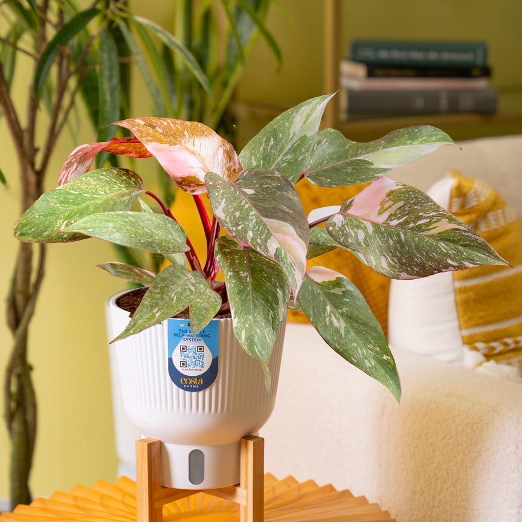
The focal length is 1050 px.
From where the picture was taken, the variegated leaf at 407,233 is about 33.2 inches away.
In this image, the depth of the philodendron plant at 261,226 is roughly 30.4 inches.
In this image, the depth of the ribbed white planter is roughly 34.4 inches.
